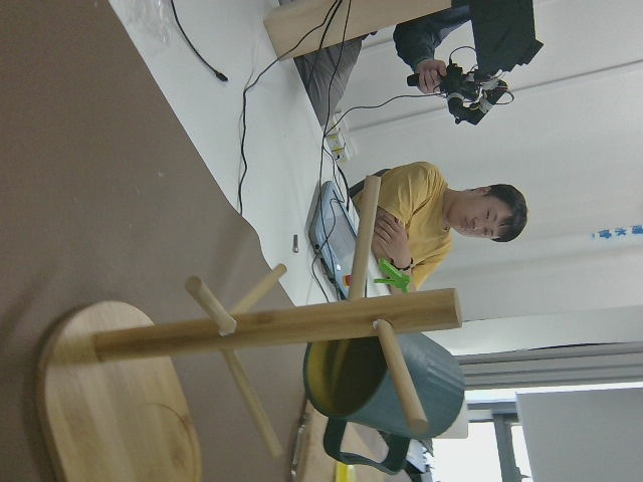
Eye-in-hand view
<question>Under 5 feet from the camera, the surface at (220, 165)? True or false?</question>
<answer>true</answer>
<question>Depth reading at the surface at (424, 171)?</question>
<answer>roughly 5.3 feet</answer>
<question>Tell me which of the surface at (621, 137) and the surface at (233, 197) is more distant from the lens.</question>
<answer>the surface at (621, 137)</answer>
